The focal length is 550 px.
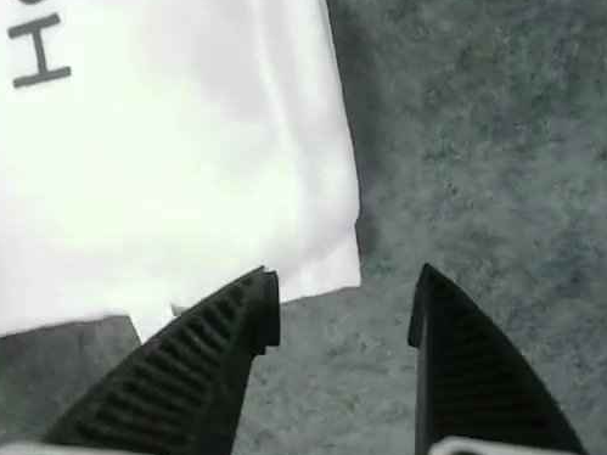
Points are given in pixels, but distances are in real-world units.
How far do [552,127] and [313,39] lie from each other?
0.236 feet

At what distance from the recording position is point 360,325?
18.0 cm

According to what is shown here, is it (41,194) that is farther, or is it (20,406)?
(20,406)

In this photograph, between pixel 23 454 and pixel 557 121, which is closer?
pixel 23 454

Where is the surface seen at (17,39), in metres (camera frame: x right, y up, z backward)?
(-0.090, 0.059, -0.174)

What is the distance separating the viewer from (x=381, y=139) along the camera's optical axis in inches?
6.39

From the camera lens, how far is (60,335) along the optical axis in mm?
202

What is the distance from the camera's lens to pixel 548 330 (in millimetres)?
169

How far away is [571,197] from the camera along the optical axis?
0.16 metres

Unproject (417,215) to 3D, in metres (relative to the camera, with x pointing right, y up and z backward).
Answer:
(0.035, 0.004, -0.167)

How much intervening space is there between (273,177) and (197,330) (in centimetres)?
7.2

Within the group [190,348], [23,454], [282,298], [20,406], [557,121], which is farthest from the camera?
[20,406]

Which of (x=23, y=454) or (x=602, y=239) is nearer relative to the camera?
(x=23, y=454)

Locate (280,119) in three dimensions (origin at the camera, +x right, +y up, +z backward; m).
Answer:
(-0.007, 0.033, -0.166)

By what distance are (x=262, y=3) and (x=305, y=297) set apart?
9.1cm

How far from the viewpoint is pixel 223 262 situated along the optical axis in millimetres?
182

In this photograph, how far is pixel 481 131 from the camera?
157 millimetres

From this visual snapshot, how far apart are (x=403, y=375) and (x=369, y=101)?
89 mm

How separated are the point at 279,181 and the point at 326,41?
0.144 feet

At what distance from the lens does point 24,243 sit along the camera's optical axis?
0.637 ft

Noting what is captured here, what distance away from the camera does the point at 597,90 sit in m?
0.15

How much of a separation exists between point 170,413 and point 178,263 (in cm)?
10.0

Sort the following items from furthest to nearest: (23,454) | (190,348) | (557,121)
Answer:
(557,121), (190,348), (23,454)
